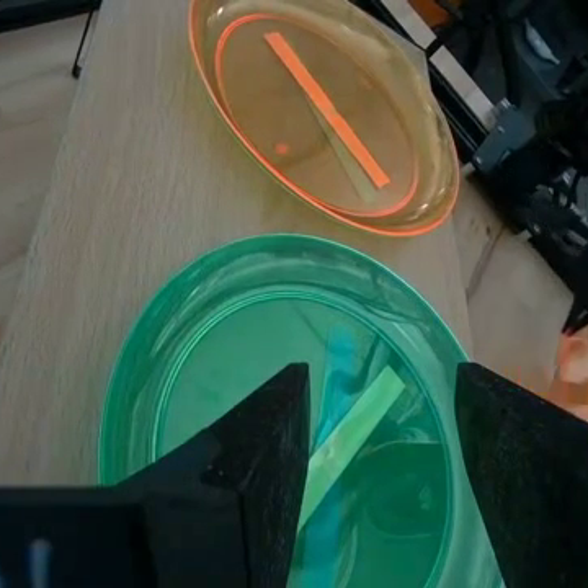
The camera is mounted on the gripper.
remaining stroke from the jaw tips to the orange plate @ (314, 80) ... 19.7 cm
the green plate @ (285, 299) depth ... 19.8 cm
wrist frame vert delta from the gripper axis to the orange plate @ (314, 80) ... up by 6.9 cm
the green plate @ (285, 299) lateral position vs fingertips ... left by 3.2 cm
